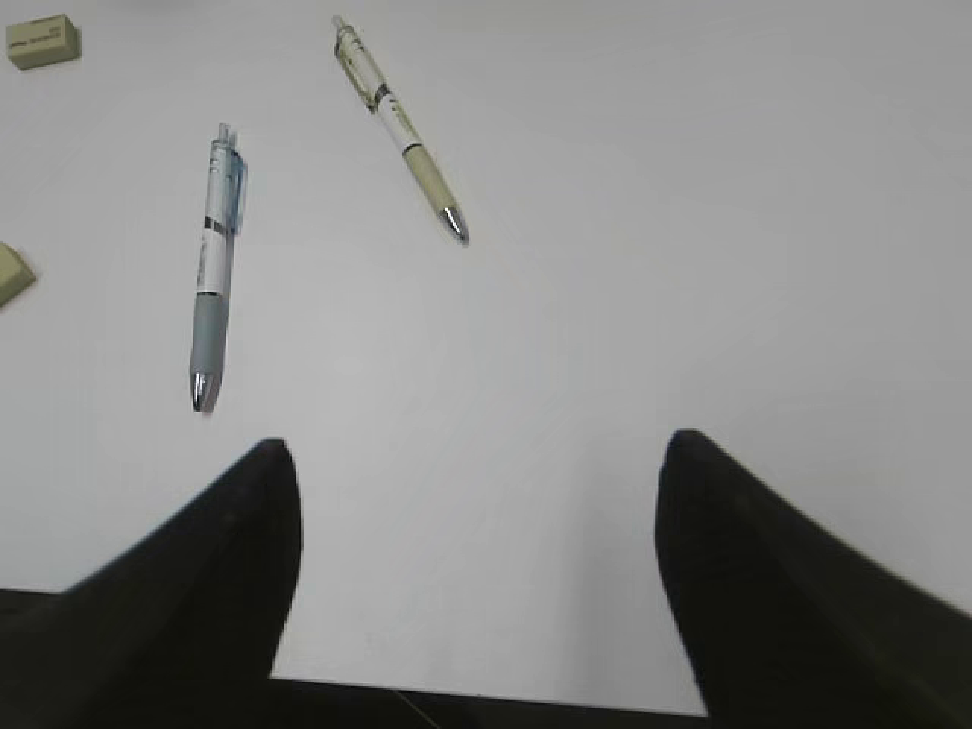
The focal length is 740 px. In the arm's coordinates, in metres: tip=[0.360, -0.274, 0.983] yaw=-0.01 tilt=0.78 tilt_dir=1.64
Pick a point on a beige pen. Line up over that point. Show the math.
Beige pen: pixel (353, 53)
Going straight down, the gripper lands at: (513, 561)
Error right in the image ≈ -0.075 m
Error up in the image ≈ 0.251 m
Image right, in the arm's axes = (cos(yaw), sin(yaw)) = (cos(-0.01), sin(-0.01)) = (1.000, -0.010)
Image up, in the arm's axes = (-sin(yaw), cos(yaw)) = (0.010, 1.000)
Move = error right × image right + error up × image up = -0.075 × (1.000, -0.010) + 0.251 × (0.010, 1.000) = (-0.072, 0.252) m
Goal = tip + move = (0.360, -0.274) + (-0.072, 0.252) = (0.288, -0.022) m
Distance to move = √((-0.072)² + 0.252²) = 0.262 m
Lined up to begin with (within 0.02 m)? 0.262 ≥ 0.02, so no
